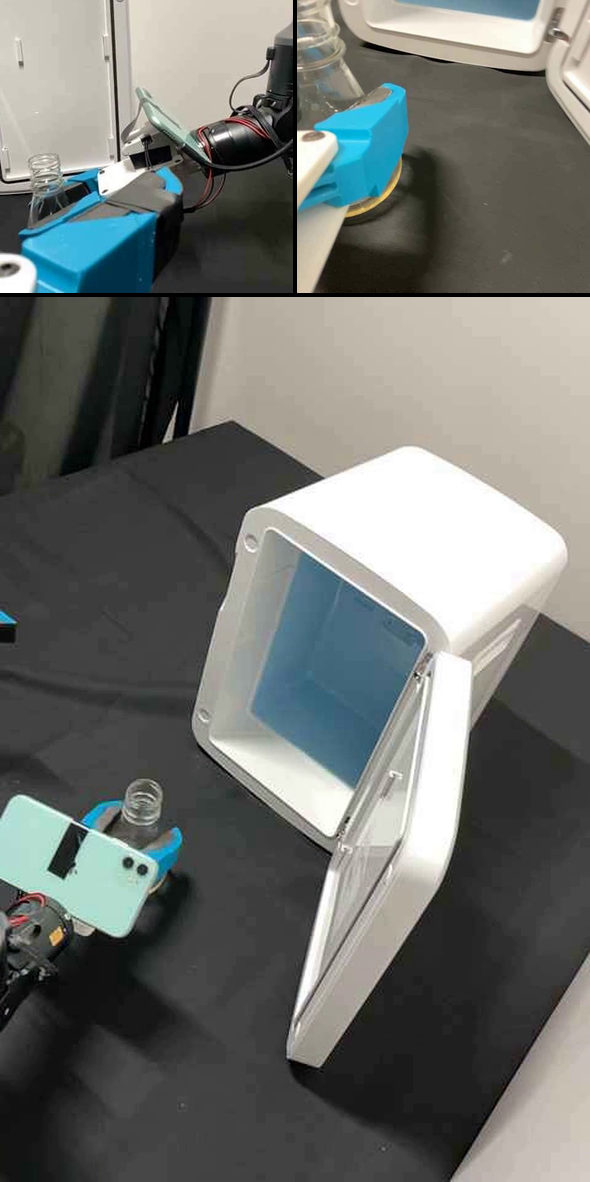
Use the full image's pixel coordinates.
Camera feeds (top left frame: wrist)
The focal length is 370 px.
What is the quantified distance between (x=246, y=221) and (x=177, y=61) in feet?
1.25

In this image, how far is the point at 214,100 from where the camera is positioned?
2.631ft

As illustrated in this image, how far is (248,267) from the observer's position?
1.419ft

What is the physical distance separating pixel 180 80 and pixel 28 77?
0.34m

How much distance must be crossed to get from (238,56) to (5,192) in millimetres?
518

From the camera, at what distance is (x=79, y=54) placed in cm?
59.1

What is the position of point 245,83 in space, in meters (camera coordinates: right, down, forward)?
(0.200, -0.129, 0.788)

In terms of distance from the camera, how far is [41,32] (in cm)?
56.3

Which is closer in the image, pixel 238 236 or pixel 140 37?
pixel 238 236

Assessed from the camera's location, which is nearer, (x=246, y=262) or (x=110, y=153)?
(x=246, y=262)

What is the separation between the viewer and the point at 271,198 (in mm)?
592

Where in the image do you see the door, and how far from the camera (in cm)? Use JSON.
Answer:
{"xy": [45, 66], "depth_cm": 57.9}

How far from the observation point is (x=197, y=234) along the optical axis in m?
0.50

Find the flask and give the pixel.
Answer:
[45,189]

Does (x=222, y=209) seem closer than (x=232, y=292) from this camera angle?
No

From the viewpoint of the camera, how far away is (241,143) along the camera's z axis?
0.41m

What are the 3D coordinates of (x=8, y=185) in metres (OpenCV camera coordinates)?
(-0.230, 0.065, 0.606)

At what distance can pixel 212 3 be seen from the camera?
73.9 cm

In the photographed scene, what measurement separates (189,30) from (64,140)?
34.3cm
